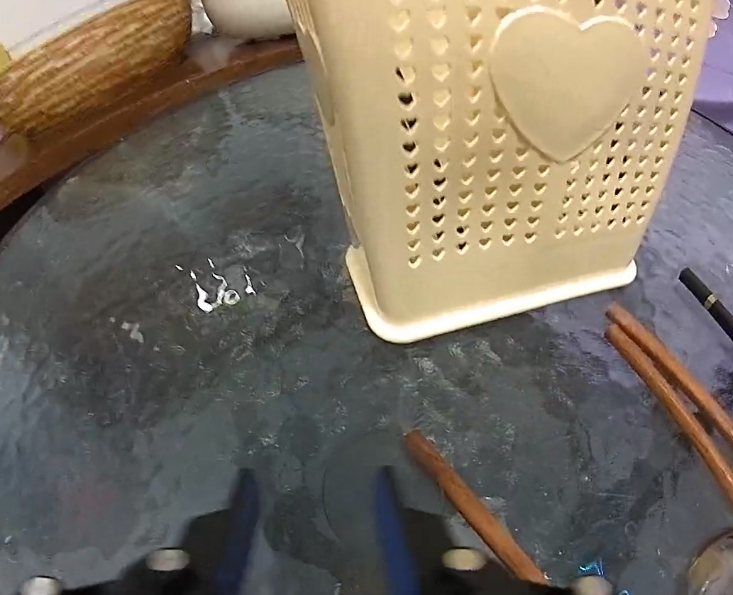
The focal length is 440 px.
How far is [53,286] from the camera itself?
0.768 ft

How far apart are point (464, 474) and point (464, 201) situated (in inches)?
3.44

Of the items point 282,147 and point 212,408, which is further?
point 282,147

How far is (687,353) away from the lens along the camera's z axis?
15.4 centimetres

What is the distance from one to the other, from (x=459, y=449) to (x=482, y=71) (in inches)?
4.55

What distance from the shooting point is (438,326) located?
0.17 metres

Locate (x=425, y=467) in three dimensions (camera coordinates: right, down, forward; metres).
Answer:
(0.020, 0.055, 0.135)

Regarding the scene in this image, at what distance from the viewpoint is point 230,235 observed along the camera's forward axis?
9.30 inches

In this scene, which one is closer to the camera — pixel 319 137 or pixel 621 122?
pixel 621 122

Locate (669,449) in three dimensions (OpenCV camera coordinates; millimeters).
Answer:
(116, 50, 127)

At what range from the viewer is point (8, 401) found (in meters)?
0.17

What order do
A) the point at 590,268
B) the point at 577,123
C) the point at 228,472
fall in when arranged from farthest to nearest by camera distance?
the point at 590,268 → the point at 228,472 → the point at 577,123

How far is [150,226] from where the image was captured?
259 millimetres

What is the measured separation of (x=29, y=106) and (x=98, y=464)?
0.59 meters

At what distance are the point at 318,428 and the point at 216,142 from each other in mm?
284

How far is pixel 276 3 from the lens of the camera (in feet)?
1.71

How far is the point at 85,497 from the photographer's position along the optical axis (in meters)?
0.13

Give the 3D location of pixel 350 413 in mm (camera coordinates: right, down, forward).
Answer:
(-5, 42, 152)

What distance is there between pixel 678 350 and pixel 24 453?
1.000 ft

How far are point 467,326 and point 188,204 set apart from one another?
0.656ft

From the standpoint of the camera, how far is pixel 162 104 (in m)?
0.50

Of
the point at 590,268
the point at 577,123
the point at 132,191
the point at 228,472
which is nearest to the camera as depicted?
the point at 577,123
